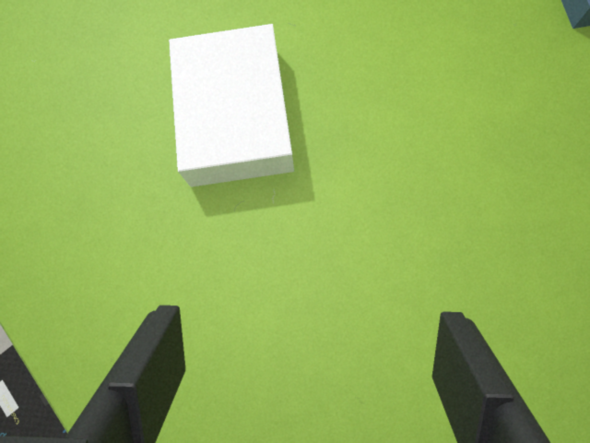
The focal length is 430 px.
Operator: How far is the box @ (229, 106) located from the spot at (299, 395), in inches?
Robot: 7.0 inches
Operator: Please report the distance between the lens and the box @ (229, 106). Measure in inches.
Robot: It's roughly 10.5 inches from the lens.
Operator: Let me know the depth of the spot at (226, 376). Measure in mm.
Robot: Its depth is about 249 millimeters.
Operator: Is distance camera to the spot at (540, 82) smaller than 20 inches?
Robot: yes
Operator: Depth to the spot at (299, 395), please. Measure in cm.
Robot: Around 24.4 centimeters.
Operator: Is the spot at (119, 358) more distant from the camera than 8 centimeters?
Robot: yes
